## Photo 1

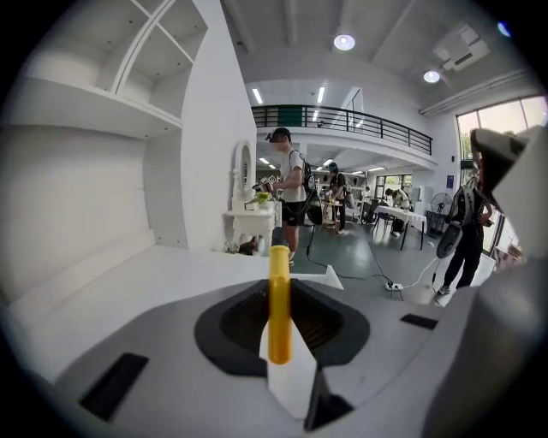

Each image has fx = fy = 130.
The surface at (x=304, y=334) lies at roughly 83 millimeters from the camera.
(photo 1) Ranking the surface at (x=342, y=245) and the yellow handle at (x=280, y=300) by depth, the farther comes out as the surface at (x=342, y=245).
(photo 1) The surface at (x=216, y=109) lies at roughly 835 millimeters from the camera.
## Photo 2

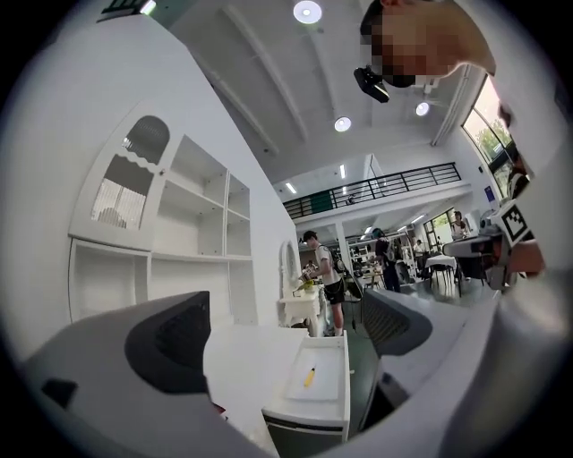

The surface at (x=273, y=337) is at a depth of 695 millimeters.
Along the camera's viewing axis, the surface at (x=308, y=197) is 4928 millimeters out.
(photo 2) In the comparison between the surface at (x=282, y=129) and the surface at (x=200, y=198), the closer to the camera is the surface at (x=200, y=198).
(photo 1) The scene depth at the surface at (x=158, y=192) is 444 millimeters.
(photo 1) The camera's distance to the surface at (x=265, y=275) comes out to 400 millimeters.
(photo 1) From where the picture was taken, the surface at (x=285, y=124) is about 3444 millimeters away.
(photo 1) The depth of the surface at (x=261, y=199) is 1789 millimeters.
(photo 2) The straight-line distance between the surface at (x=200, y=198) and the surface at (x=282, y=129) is 5373 millimeters.
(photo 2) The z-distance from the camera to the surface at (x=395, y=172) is 4064 millimeters.
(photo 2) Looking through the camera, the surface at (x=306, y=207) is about 4937 millimeters away.
